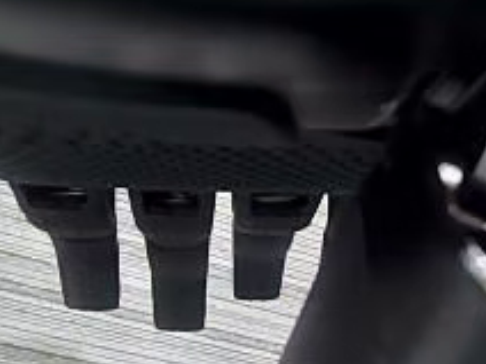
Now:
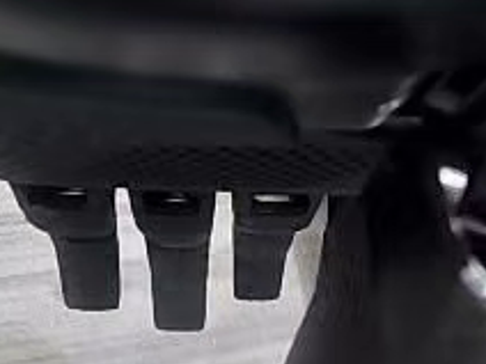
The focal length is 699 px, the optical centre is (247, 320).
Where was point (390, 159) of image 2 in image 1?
on the gripper
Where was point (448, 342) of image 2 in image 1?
on the gripper
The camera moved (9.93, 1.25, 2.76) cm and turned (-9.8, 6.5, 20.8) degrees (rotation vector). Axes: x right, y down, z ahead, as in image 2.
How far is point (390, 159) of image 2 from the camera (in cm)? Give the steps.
Match in image 1: it moves with the camera, so can't triangulate
Depth ≈ 7.1 cm
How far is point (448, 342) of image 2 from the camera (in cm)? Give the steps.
Match in image 1: it moves with the camera, so can't triangulate
Depth ≈ 6.2 cm
